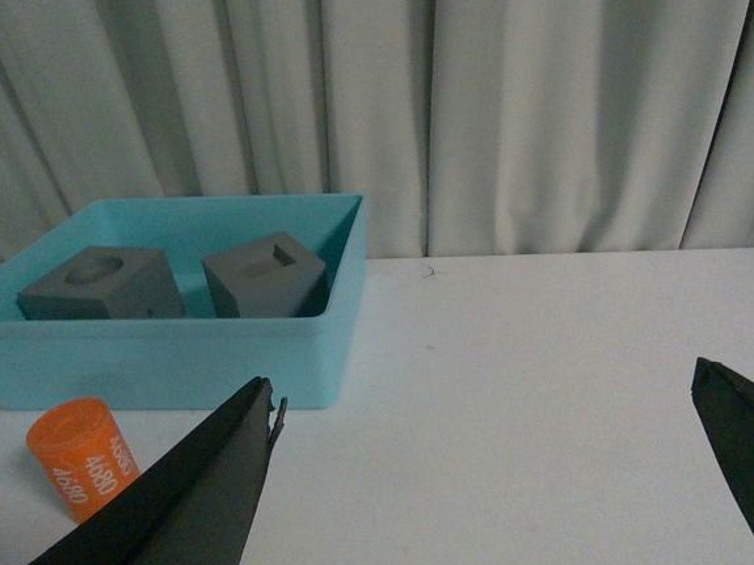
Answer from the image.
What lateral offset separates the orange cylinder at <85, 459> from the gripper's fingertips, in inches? Something like 8.8 in left.
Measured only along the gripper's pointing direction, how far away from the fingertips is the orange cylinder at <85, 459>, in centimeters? The orange cylinder at <85, 459>: 14.8 cm.
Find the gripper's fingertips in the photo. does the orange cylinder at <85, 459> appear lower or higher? In the photo, the orange cylinder at <85, 459> appears lower than the gripper's fingertips.
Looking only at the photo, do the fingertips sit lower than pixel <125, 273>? Yes.
